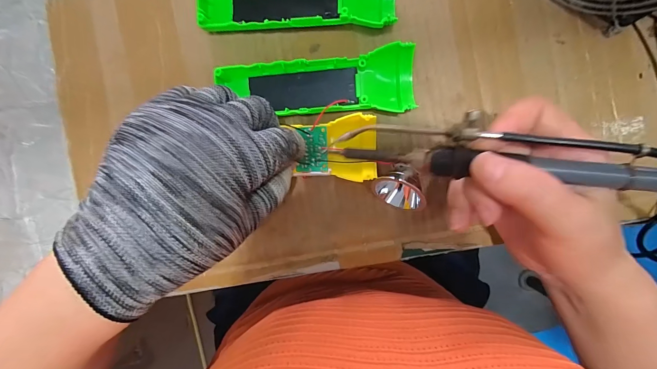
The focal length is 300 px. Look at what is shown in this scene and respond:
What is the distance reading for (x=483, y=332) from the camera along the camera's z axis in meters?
0.194

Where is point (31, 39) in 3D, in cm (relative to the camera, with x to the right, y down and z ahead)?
(-27.1, -13.3, 27.3)

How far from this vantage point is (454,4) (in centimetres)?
25.4

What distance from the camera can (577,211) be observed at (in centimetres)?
15.8

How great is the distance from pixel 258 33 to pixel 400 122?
0.482 ft

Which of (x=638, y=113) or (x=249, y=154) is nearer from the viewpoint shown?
(x=249, y=154)

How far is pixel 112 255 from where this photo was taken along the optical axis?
0.470 feet

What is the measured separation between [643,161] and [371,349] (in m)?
0.185

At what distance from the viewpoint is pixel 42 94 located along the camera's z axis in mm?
274

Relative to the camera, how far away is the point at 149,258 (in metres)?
0.144

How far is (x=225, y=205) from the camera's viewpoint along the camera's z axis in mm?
149

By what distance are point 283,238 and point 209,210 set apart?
12.9 centimetres

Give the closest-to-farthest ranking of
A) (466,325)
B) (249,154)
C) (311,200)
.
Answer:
(249,154) → (466,325) → (311,200)

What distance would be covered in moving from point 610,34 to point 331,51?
0.761 feet

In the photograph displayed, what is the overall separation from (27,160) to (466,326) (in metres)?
0.397

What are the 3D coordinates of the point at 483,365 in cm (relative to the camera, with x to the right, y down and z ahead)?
(9.1, 10.7, 17.7)

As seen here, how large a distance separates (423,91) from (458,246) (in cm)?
13.7

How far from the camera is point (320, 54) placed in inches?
10.18

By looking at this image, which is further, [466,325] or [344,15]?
[344,15]

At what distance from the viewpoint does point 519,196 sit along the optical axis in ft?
0.525

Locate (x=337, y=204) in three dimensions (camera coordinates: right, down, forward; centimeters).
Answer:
(0.8, 1.7, 25.7)

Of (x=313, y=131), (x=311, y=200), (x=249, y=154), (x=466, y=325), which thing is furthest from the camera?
(x=311, y=200)

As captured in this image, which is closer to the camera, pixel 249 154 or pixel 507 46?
pixel 249 154
